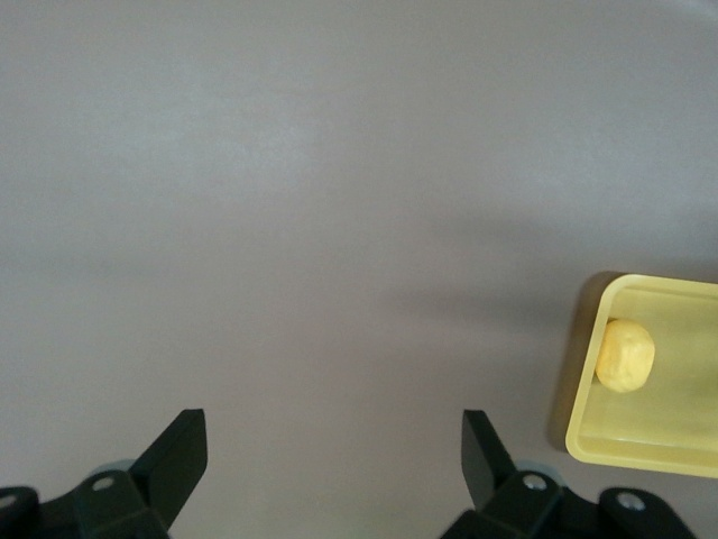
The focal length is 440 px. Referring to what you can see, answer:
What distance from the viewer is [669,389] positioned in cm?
57.4

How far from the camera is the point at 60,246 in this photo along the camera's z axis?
1.871ft

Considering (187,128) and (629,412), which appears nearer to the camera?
(187,128)

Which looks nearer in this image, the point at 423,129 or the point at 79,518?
the point at 79,518

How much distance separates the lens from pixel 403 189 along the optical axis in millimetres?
538

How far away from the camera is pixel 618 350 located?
528 millimetres

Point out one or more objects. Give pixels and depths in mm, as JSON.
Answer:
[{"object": "potato", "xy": [624, 356], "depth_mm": 524}]

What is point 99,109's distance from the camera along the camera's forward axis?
53.4cm

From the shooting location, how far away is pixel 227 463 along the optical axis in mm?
624

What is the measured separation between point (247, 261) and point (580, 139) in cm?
43.8

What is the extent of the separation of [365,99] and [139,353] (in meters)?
0.451

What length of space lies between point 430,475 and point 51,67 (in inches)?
28.44

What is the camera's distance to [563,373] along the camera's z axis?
576 mm

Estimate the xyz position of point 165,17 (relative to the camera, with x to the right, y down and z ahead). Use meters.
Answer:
(-0.233, -0.304, 0.510)

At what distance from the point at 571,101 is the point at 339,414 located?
0.495m

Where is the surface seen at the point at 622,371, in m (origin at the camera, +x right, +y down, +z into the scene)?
(0.318, 0.118, 0.527)

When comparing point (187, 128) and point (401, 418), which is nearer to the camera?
point (187, 128)

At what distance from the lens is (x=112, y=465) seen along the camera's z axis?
0.598 m
